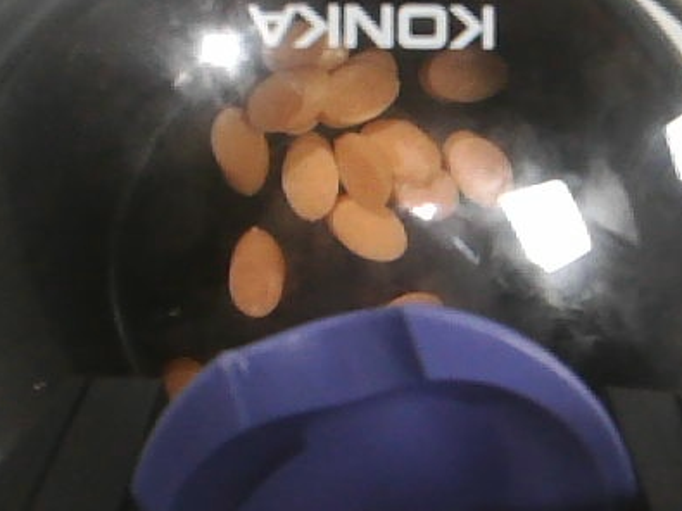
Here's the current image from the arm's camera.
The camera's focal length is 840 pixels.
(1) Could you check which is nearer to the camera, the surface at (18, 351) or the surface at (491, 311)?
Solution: surface at (18, 351)
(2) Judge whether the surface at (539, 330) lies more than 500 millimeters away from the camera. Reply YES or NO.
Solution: NO.
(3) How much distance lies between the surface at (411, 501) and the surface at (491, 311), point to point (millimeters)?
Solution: 169
